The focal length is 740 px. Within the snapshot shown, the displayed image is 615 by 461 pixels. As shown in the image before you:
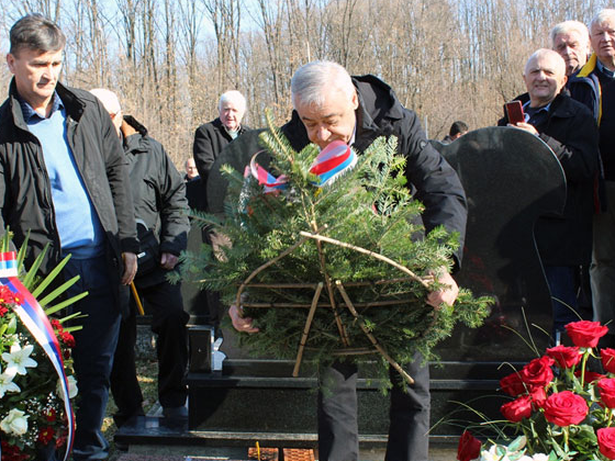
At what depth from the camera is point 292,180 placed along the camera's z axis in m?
2.07

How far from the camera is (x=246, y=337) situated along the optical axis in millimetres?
2424

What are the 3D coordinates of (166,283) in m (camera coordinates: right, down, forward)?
(-0.85, 0.32, 4.44)

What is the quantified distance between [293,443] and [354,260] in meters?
1.97

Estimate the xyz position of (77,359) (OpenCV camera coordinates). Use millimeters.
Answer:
(-1099, 616, 3505)

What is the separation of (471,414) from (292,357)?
1.83 meters

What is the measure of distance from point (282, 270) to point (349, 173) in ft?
1.12

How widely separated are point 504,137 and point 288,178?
2.20m

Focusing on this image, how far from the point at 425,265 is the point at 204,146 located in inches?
169

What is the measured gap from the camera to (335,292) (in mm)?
2195

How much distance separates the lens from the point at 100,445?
358cm

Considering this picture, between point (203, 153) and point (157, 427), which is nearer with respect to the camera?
point (157, 427)

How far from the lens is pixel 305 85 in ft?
8.68

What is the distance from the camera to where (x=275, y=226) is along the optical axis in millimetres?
2120

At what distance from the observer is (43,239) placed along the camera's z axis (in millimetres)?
3332

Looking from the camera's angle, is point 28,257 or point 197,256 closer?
point 197,256

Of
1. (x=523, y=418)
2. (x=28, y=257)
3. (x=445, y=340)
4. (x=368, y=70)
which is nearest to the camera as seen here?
(x=523, y=418)

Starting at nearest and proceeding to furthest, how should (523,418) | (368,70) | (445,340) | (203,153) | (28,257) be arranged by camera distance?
(523,418), (28,257), (445,340), (203,153), (368,70)

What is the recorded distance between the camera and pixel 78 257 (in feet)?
11.2

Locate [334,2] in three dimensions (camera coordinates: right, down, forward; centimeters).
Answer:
(69, -586, 1910)

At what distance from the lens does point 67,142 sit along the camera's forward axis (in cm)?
341

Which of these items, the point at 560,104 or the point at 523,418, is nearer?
the point at 523,418

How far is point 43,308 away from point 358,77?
1.56 m
